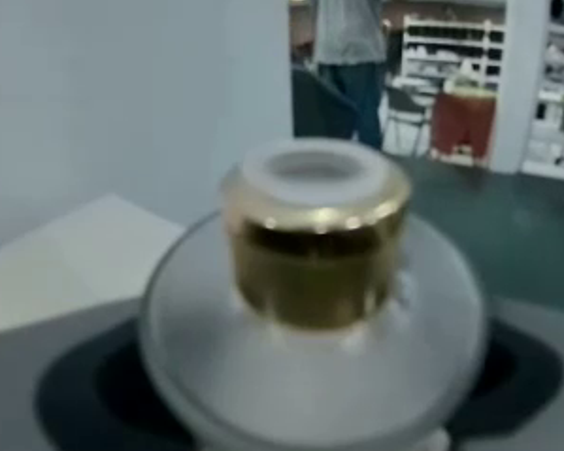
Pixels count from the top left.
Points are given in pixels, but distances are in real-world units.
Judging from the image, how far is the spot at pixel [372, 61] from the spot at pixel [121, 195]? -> ~133.0 centimeters
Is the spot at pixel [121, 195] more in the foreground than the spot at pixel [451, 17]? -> Yep
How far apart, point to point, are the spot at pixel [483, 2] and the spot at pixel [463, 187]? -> ~381.2 centimeters
